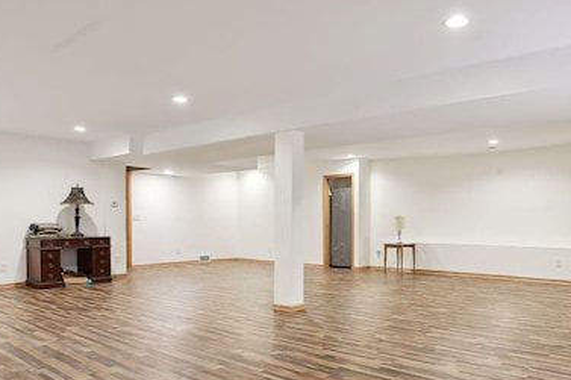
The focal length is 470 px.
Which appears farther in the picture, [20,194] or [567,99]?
[20,194]

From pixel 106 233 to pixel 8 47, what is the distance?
599 cm

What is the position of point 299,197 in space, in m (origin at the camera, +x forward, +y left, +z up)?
(5.90, -0.18, -0.11)

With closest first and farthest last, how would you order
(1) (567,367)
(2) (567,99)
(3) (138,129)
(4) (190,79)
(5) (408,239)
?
(1) (567,367)
(2) (567,99)
(4) (190,79)
(3) (138,129)
(5) (408,239)

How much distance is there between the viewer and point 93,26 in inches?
141

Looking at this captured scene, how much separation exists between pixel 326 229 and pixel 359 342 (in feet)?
23.3

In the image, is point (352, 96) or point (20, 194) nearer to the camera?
point (352, 96)

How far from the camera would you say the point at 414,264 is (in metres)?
9.88

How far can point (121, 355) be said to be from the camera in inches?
153

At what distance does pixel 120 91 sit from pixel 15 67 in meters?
1.09

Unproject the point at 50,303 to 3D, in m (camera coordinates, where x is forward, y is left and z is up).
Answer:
(6.45, 3.22, -1.58)

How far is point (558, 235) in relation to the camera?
27.3 feet

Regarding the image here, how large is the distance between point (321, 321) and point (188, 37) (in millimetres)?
3198

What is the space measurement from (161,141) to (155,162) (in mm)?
1749

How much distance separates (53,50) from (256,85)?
1.91m

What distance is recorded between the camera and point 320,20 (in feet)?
11.1

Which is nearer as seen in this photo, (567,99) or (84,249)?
(567,99)

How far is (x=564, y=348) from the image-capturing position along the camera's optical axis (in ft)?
12.9

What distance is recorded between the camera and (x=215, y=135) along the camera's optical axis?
22.4 feet

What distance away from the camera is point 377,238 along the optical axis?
35.0 ft

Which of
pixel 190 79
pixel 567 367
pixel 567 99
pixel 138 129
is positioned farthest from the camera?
pixel 138 129

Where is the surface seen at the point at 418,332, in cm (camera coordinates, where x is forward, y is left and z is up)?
(456, -135, -144)

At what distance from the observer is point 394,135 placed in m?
6.00
